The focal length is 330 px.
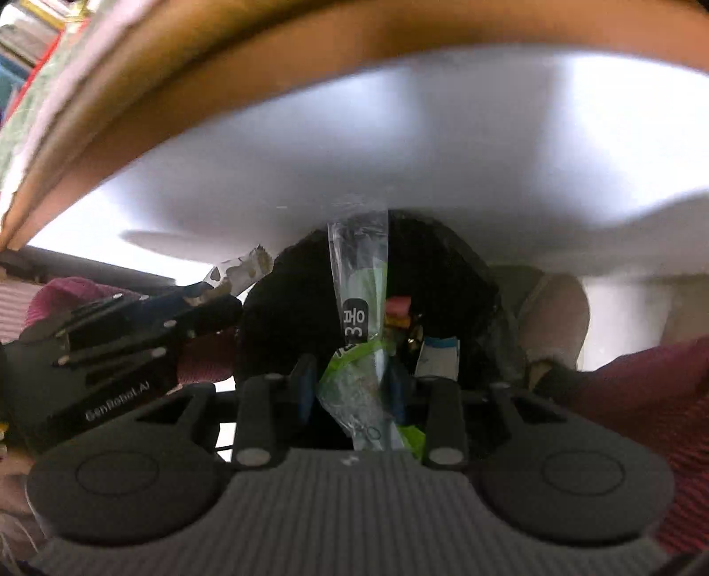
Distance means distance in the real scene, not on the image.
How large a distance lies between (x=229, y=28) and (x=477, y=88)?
0.117m

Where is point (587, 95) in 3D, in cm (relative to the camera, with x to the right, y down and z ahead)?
(12.0, -9.5, 11.5)

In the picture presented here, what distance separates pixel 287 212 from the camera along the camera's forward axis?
0.313 m

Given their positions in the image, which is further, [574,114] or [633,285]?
[633,285]

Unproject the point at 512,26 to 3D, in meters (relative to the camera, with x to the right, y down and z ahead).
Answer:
(0.054, -0.085, 0.075)

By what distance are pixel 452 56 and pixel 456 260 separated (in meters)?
0.159

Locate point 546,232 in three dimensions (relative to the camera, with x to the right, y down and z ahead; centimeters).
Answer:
(20.5, -5.2, 30.2)

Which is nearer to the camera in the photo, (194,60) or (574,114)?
(194,60)

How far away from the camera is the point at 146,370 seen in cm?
11.7

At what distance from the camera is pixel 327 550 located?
0.035 meters

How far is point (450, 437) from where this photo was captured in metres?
0.062

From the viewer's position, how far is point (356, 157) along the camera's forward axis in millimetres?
211

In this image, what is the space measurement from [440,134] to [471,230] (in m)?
0.166

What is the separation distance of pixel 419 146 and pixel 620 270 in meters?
0.437

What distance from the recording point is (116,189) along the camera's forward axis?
0.248 metres

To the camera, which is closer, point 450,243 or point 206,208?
point 450,243

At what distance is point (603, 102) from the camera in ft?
0.377

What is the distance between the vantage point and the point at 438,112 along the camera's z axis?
156mm

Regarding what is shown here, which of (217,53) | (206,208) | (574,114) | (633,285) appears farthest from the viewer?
(633,285)

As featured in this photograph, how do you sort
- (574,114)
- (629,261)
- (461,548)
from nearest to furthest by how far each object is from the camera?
(461,548), (574,114), (629,261)

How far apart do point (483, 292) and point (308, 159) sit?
158 millimetres

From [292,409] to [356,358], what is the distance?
0.039 meters

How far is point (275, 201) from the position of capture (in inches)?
11.31
